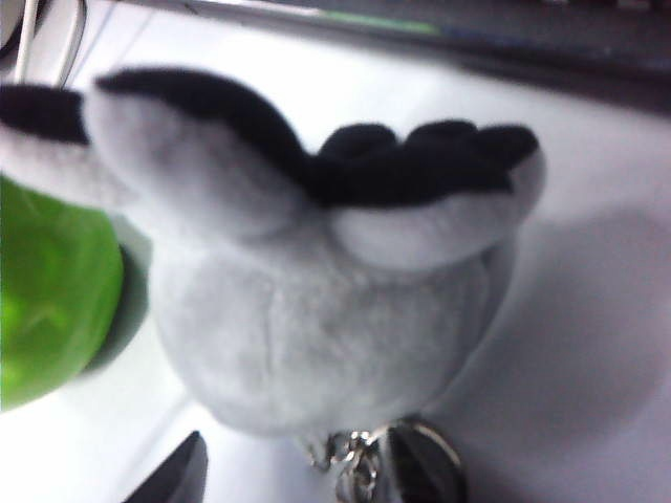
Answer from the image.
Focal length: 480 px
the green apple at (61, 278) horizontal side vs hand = left
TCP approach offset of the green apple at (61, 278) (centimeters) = 4
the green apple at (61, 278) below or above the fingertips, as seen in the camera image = above
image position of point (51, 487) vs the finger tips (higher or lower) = lower
